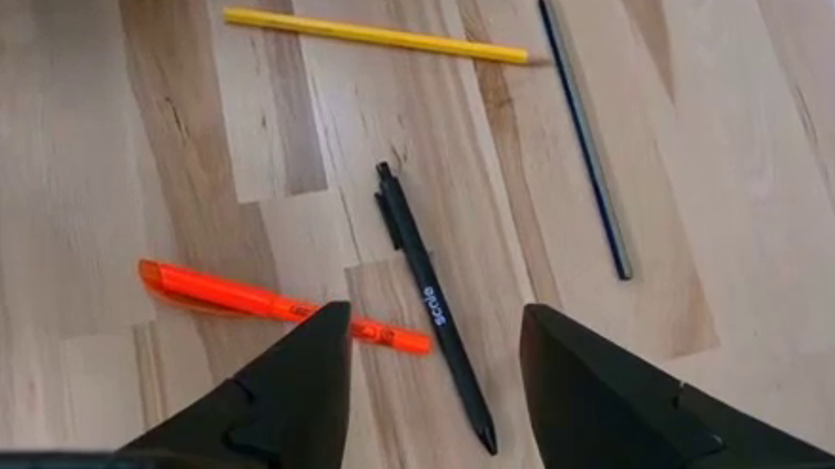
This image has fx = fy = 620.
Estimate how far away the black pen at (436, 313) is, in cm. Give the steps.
Actual size ≈ 14.6 cm
Opposite edges: (378, 167), (493, 454)
Apparent size = sqrt((493 - 378)^2 + (454 - 167)^2) = 309 px
Depth = focal length * actual size / apparent size = 620 * 14.6 / 309 = 29.3 cm
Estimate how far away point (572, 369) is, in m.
0.084
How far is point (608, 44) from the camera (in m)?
0.340
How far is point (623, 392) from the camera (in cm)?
7.4
